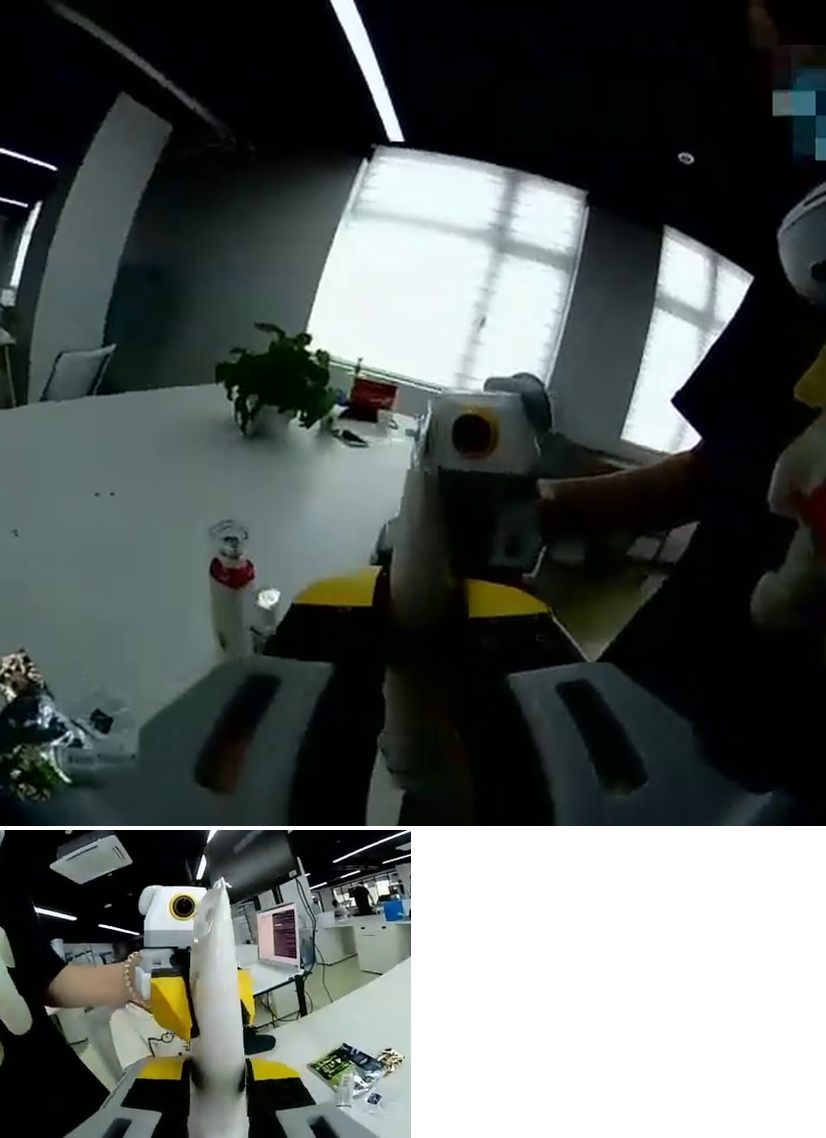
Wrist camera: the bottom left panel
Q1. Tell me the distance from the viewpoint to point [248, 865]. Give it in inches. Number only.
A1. 24.8

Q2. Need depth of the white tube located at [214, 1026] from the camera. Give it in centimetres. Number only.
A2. 8.9

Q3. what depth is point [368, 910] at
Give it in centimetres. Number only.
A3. 302.9

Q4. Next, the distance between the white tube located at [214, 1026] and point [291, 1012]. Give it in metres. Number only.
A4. 2.257

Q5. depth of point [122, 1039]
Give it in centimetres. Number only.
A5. 77.4

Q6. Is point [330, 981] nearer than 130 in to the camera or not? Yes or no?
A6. Yes

